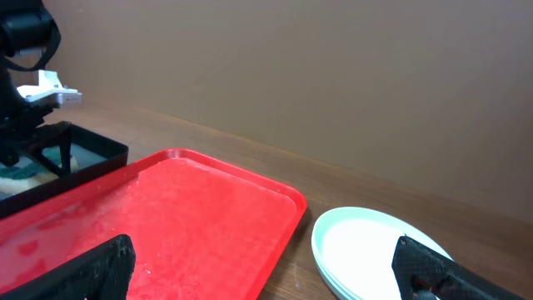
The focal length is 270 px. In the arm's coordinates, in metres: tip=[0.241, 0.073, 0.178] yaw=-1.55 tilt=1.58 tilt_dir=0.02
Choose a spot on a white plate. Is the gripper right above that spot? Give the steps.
White plate: pixel (358, 232)
Spot straight below the gripper: below the image
Offset right in the image ~ 0.165 m
Offset up in the image ~ 0.237 m
Image right, in the arm's axes = (cos(yaw), sin(yaw)) = (cos(-1.55), sin(-1.55)) = (0.021, -1.000)
Image up, in the arm's axes = (-sin(yaw), cos(yaw)) = (1.000, 0.021)
Move = offset right * image right + offset up * image up = 0.165 * (0.021, -1.000) + 0.237 * (1.000, 0.021) = (0.240, -0.160) m
Goal = tip + move = (0.241, 0.073) + (0.240, -0.160) = (0.481, -0.087) m
Length of the move = sqrt(0.240**2 + (-0.160)**2) = 0.288 m
Lined up (within 0.02 m)? 0.288 >= 0.02, so no
